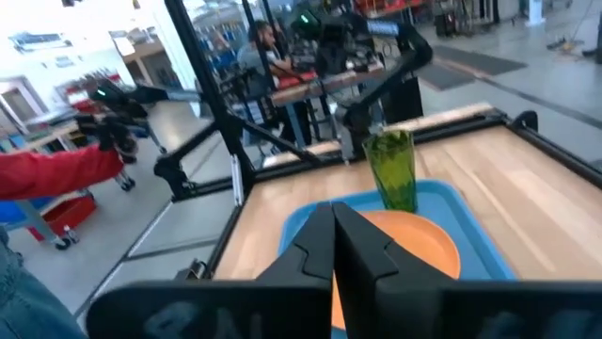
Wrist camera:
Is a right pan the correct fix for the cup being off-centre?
Yes
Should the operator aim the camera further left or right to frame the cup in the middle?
Right
